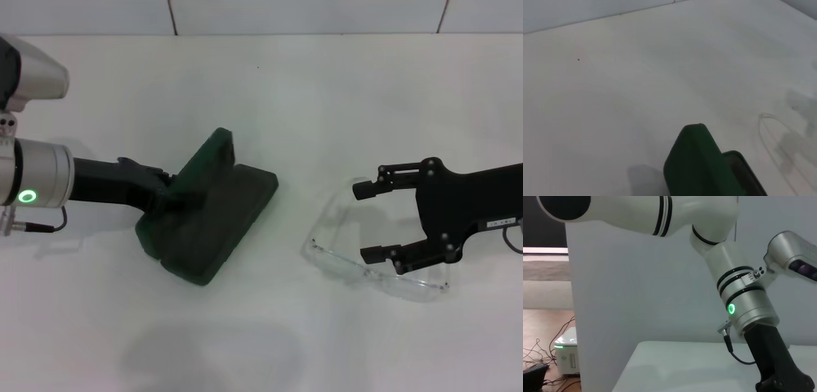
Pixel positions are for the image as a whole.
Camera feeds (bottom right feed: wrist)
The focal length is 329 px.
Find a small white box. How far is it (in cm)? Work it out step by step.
Location: (567, 351)
Endpoints: (564, 332), (568, 375)
Size in pixels = √((568 - 564)² + (375 - 332)²) = 43 px
Real size ≈ 31.9 cm
Depth = focal length · real size / size in pixels = 329 · 31.9 / 43 = 244.1 cm
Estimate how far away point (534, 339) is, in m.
3.031
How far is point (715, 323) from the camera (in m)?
0.823
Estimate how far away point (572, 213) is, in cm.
38.0
